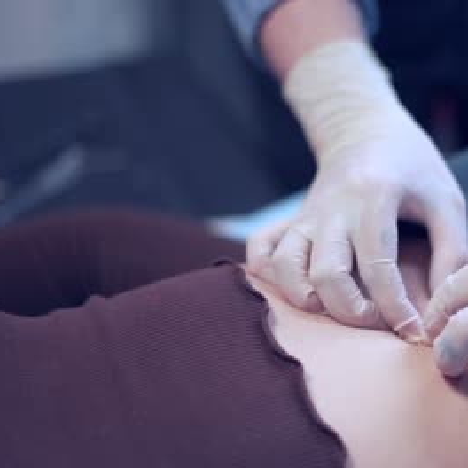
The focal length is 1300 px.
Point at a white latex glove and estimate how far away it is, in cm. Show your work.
Position in the image: (358, 197)
Opposite edges: (351, 41), (366, 325)
Size in pixels = √((366 − 351)² + (325 − 41)²) = 284 px
Physical size ≈ 18.5 cm
Depth = focal length × physical size / size in pixels = 1300 × 18.5 / 284 = 84.7 cm
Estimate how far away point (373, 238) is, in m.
0.814
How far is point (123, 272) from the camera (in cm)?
89.3
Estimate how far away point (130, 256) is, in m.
0.895
